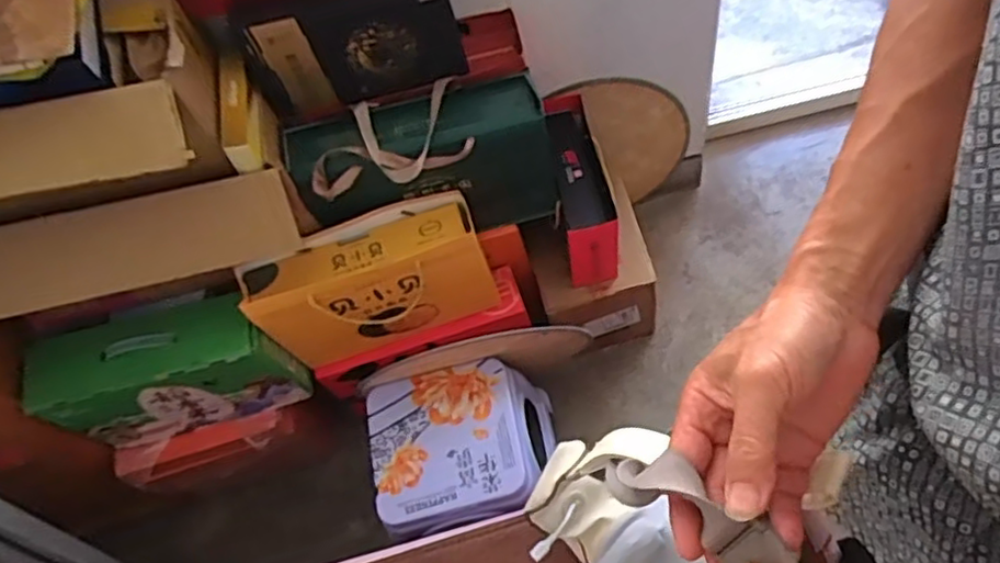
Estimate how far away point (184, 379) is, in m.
1.081
